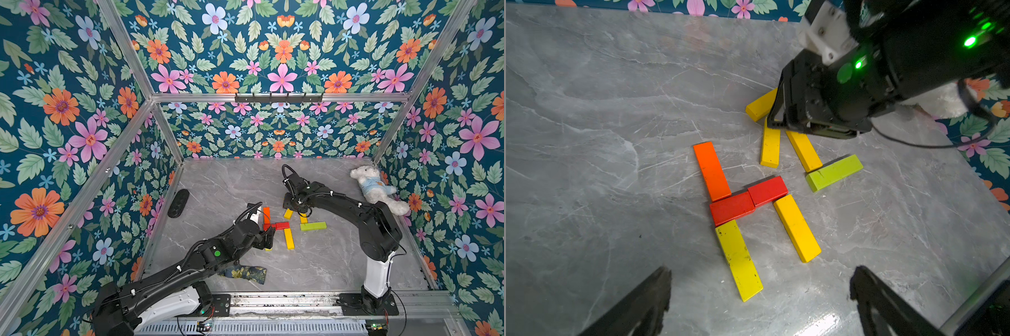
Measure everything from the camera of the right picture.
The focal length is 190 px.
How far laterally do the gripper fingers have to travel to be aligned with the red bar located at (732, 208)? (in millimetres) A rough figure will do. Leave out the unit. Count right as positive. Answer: -47
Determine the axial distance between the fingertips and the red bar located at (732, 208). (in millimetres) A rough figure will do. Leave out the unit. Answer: 151
